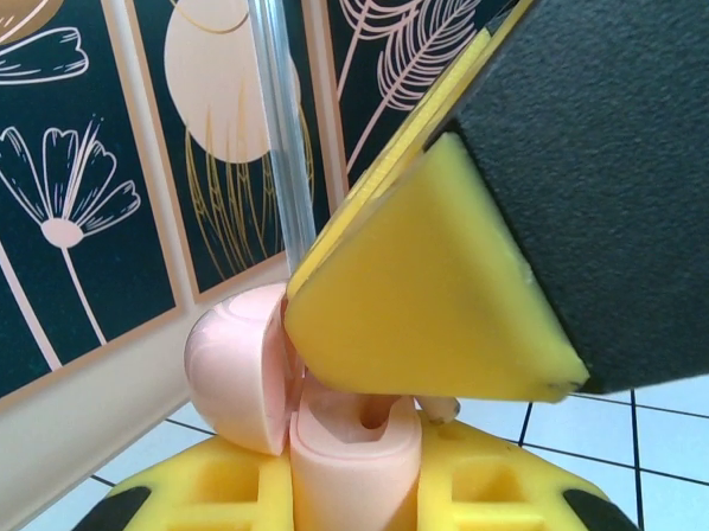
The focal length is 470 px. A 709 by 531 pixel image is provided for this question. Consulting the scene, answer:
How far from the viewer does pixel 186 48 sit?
0.613 meters

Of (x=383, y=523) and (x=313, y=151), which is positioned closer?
(x=383, y=523)

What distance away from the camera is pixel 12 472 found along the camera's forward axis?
17.72 inches

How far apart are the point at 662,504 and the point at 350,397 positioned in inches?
16.97

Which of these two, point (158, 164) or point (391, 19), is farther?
point (391, 19)

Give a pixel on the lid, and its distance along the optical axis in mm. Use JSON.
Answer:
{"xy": [236, 365], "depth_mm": 66}

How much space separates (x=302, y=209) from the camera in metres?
0.810

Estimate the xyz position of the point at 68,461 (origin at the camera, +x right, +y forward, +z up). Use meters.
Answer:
(-0.309, 0.497, -0.212)

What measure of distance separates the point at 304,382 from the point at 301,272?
0.020 meters

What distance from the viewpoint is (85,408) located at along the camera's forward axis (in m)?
0.513

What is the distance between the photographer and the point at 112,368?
539 millimetres

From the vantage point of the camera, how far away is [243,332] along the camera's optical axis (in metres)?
0.069

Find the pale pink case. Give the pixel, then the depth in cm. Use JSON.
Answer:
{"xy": [351, 446], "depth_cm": 6.5}

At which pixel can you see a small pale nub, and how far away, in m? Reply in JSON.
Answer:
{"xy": [442, 408], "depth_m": 0.078}

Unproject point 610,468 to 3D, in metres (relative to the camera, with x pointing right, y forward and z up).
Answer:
(0.231, 0.422, -0.184)

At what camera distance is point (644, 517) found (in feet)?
1.222

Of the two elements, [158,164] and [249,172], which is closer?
[158,164]

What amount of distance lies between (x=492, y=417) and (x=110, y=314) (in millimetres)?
446

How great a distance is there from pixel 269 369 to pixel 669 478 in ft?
1.550

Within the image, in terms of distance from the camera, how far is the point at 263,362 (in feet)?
0.219
